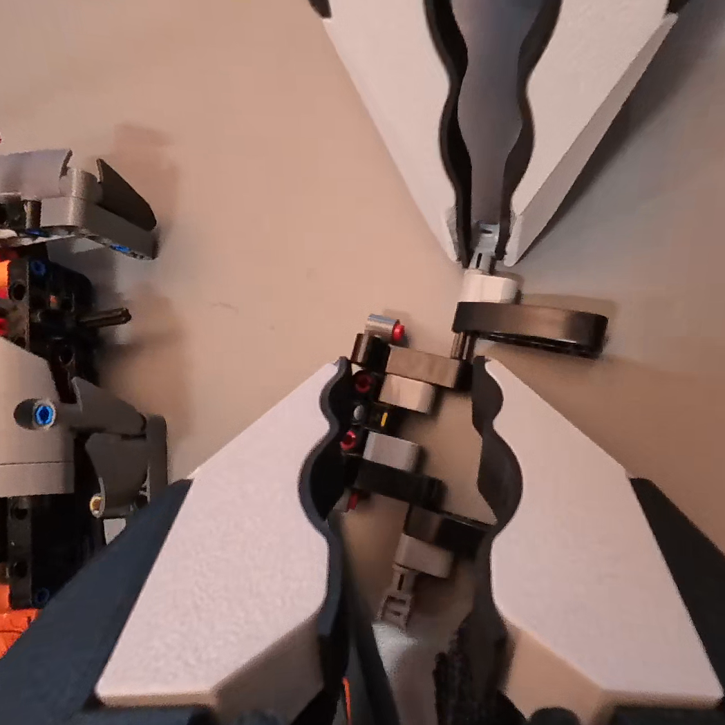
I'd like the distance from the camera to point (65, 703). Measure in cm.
6.0 centimetres

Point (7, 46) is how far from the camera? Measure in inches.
9.3 inches

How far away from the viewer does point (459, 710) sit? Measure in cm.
13.6 centimetres

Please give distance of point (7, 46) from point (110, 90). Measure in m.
0.054 metres

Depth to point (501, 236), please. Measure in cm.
14.5 centimetres

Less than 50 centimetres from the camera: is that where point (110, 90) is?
Yes

